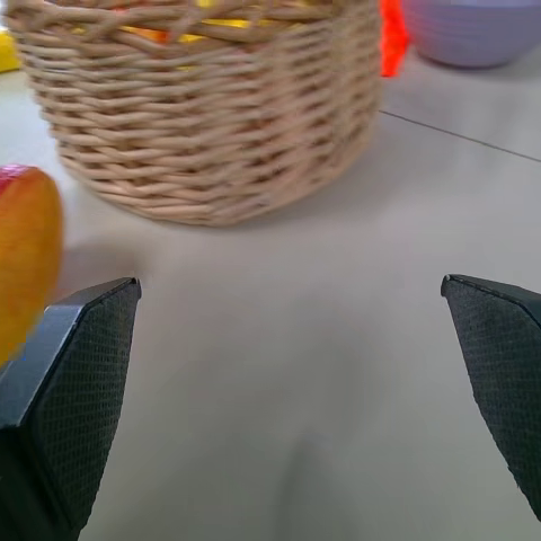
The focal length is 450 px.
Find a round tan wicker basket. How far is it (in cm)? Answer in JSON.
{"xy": [205, 125], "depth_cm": 18.8}
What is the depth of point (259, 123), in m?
0.192
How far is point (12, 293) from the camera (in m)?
0.158
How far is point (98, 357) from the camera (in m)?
0.076
